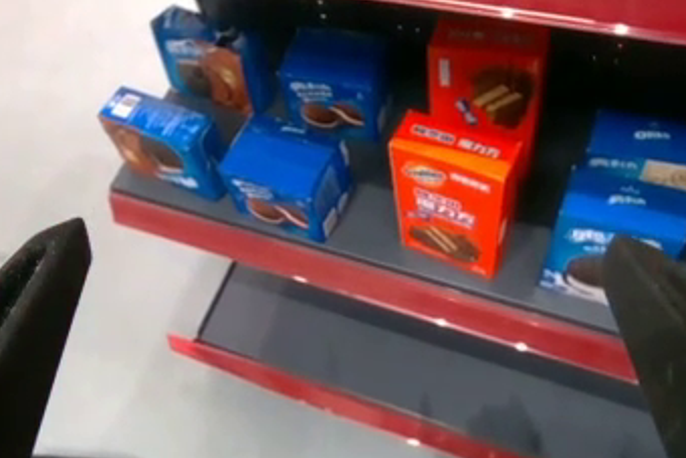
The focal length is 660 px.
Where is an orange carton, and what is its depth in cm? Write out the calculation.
Pixel: (456, 166)
Edges: (394, 178), (511, 211)
Size in the image = sqrt((511 - 394)^2 + (211 - 178)^2) = 122 px
Actual size ≈ 10.4 cm
Distance from the camera = focal length * actual size / size in the image = 660 * 10.4 / 122 = 56.3 cm
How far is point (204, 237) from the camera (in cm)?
82.7
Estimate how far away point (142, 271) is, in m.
1.338
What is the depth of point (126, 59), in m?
1.687
